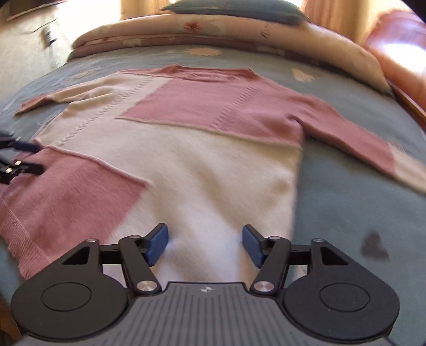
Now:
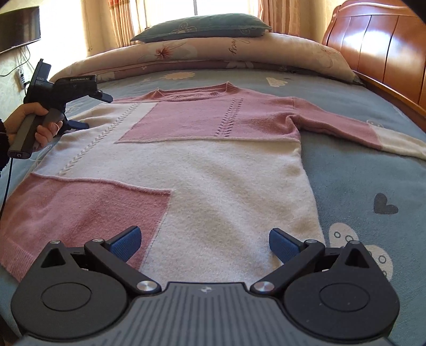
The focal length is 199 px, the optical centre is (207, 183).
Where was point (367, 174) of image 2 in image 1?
[368, 205]
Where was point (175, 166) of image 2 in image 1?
[161, 155]
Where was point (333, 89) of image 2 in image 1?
[362, 96]
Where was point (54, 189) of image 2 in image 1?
[51, 159]
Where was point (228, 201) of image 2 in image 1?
[199, 206]
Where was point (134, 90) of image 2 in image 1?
[154, 62]
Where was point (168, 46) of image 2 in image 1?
[198, 20]
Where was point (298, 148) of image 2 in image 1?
[297, 158]
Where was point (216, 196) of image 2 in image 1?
[189, 197]
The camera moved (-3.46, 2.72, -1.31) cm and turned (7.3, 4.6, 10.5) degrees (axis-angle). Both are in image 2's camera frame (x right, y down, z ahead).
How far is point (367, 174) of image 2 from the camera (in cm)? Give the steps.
Match in image 1: (368, 205)
Lens distortion: too large to triangulate
Estimated depth: about 19.8 cm
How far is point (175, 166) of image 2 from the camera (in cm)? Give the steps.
Match in image 1: (161, 155)
Lens distortion: small
Without the rotation = (161, 155) rotated by (-7.3, -4.6, -10.5) degrees = (142, 191)
Shift in x = 142 - 175 = -33 px
Pixels from centre = 142 - 207 = -65 px
Depth = (focal length * move right - pixels from centre * move ahead) / shift = (199 * (-3.46) - (-65) * (-1.31)) / (-33) = (-688.54 - 85.15) / (-33) = -773.69 / (-33) = 23.4 cm
